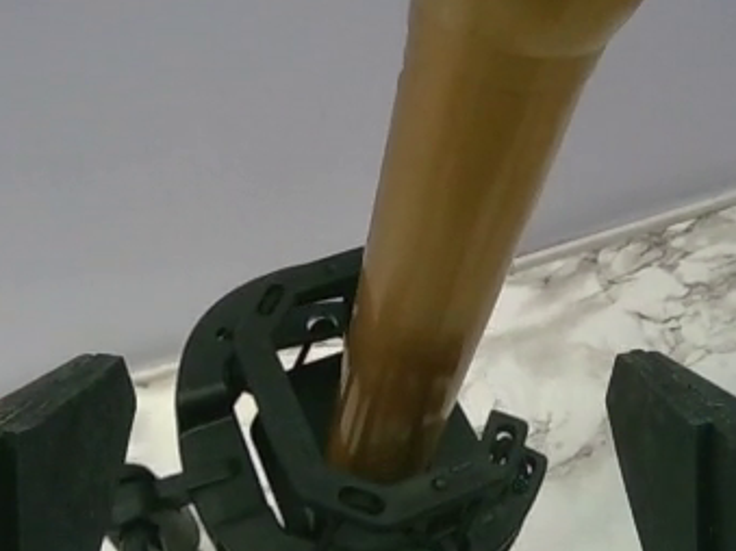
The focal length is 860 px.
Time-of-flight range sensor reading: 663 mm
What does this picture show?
A shiny brownish-gold cylinder stands tilted in a black frame-like holder on a white marbled surface, with a plain grey background and dark gripper jaws at the left and right edges.
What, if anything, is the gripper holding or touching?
The gripper doesn't appear to be holding anything, as its jaws are wide apart.
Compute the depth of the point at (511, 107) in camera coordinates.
about 137 mm
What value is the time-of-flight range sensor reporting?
The time-of-flight range sensor is reporting 663 mm.
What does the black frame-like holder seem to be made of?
It seems to be made of black plastic.
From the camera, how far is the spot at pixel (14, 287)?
about 464 mm
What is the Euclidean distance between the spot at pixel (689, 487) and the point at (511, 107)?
about 64 mm
